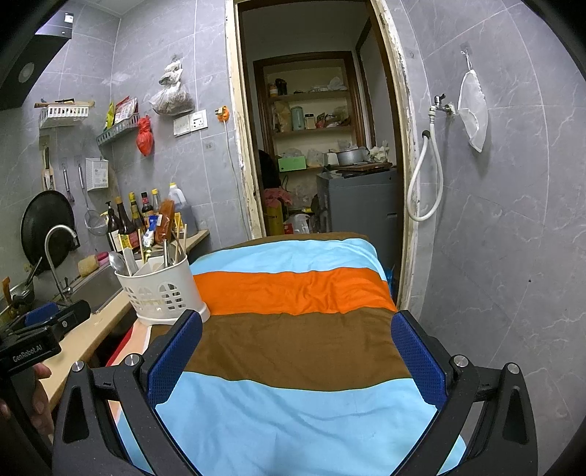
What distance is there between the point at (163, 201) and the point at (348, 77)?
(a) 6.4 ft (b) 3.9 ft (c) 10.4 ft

a

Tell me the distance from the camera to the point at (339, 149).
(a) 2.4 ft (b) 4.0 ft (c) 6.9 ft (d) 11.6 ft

c

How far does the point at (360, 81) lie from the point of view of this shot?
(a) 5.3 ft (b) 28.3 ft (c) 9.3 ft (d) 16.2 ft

a

